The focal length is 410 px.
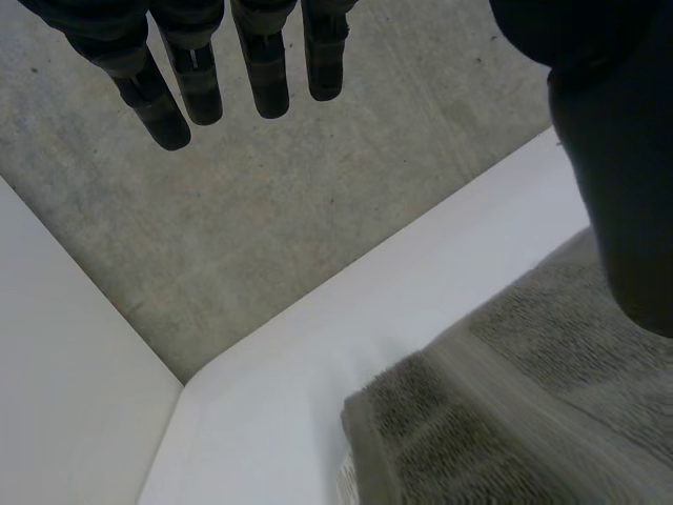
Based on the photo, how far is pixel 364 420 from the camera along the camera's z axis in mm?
296

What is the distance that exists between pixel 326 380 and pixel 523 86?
0.56 metres

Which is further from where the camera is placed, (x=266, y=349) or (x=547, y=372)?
(x=266, y=349)

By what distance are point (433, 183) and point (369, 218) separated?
4.60 inches

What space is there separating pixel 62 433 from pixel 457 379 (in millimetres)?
363

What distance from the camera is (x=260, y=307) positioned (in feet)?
2.14

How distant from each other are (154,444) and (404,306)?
33.8cm

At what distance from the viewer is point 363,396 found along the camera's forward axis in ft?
1.06

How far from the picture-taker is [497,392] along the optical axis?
24.3cm

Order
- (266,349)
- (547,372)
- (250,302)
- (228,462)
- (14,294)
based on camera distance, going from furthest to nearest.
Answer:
(250,302), (266,349), (14,294), (228,462), (547,372)

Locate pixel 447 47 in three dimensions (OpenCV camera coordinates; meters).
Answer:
(0.166, -0.314, 0.619)

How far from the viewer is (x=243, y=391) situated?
0.47 m

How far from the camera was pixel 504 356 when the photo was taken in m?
0.27

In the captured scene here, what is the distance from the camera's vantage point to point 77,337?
487 millimetres

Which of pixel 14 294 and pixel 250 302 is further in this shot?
pixel 250 302

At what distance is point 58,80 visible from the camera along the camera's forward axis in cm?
55.0

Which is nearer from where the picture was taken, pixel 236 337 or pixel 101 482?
pixel 101 482

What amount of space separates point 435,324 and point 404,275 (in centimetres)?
14.2

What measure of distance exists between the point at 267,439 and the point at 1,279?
33.8 centimetres

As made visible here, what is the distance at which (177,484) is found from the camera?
38.0 cm

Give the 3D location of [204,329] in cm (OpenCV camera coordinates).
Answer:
(-20.9, 11.6, 64.6)

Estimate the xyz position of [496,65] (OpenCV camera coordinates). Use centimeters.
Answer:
(24.7, -29.5, 63.6)

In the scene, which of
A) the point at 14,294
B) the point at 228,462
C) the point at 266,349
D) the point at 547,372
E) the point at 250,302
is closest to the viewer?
the point at 547,372
